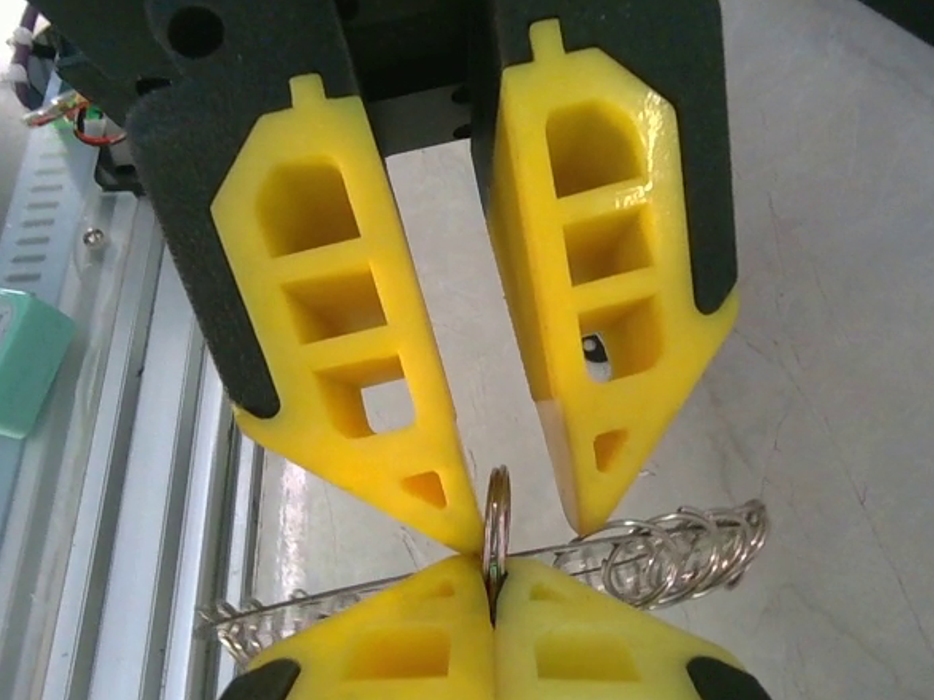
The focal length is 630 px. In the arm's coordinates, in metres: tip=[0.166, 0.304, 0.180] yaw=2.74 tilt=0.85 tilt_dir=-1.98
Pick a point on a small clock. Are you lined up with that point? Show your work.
Small clock: pixel (24, 333)
Spot straight below the gripper: (489, 610)
Error right in the image ≈ -0.201 m
Error up in the image ≈ 0.113 m
Image right, in the arm's axes = (cos(yaw), sin(yaw)) = (cos(2.74), sin(2.74)) = (-0.920, 0.391)
Image up, in the arm's axes = (-sin(yaw), cos(yaw)) = (-0.391, -0.920)
Move = error right * image right + error up * image up = -0.201 * (-0.920, 0.391) + 0.113 * (-0.391, -0.920) = (0.141, -0.183) m
Target = tip + move = (0.166, 0.304) + (0.141, -0.183) = (0.307, 0.121) m
Distance to move = sqrt(0.141^2 + (-0.183)^2) = 0.231 m
Lined up (within 0.02 m)? 0.231 >= 0.02, so no
